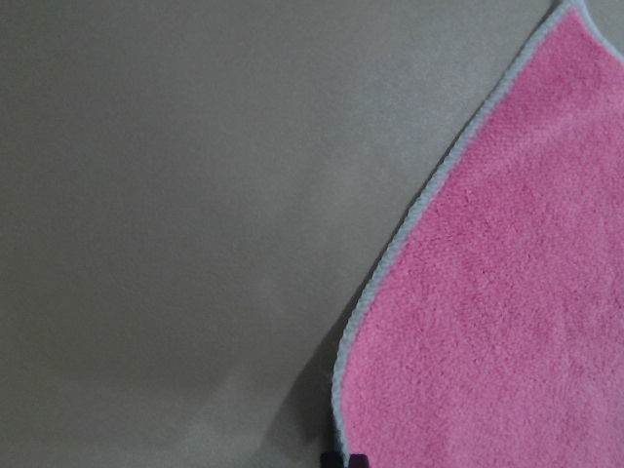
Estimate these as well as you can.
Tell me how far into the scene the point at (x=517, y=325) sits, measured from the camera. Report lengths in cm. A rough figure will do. 20 cm
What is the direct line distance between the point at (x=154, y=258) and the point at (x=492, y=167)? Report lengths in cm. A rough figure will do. 14 cm
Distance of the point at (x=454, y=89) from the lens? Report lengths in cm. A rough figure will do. 19 cm
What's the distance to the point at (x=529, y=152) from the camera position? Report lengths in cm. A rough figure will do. 20 cm
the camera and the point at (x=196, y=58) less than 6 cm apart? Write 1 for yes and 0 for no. 0
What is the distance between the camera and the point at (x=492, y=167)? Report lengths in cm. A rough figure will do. 20 cm
